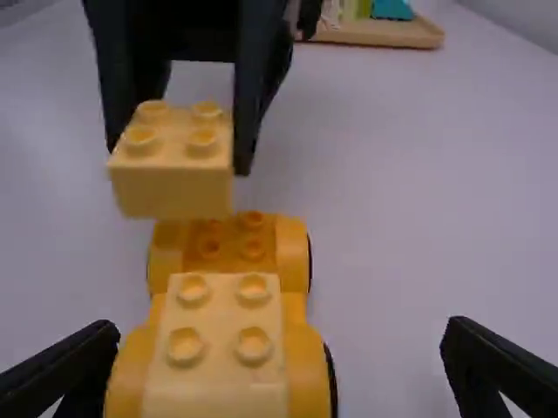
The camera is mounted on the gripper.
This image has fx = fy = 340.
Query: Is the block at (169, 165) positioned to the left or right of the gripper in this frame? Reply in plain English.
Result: Going by the photo, left.
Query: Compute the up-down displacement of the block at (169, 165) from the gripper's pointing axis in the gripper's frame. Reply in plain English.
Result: 4.5 cm up in the tool frame.
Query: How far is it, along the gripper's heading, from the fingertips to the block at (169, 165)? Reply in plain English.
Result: That'd be 1.6 cm.
